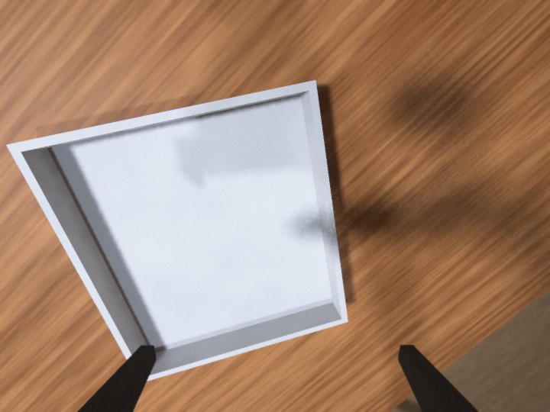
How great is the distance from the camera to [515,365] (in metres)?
1.623

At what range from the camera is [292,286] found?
0.777ft

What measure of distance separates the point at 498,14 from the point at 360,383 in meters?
0.376

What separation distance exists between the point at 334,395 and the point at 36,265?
1.073 ft

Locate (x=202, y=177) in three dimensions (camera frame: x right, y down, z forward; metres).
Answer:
(-0.055, -0.022, 0.192)

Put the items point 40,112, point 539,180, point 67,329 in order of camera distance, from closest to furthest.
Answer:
point 40,112, point 67,329, point 539,180

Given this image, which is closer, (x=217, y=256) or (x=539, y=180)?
(x=217, y=256)

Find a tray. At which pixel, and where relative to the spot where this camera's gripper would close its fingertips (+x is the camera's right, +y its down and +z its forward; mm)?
(198, 223), offset (-62, -42, 106)

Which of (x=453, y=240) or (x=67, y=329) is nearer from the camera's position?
(x=67, y=329)

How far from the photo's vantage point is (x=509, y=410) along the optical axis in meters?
1.779

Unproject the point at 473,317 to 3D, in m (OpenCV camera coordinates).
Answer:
(0.231, 0.130, 0.294)

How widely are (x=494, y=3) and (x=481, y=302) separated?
0.945 feet

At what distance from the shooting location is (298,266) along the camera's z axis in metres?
0.231

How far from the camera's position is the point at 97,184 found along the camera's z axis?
0.182 m

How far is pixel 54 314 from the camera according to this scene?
0.694 feet

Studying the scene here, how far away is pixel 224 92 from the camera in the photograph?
0.179 m

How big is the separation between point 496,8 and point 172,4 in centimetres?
23.3

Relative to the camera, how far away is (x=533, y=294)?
0.298m
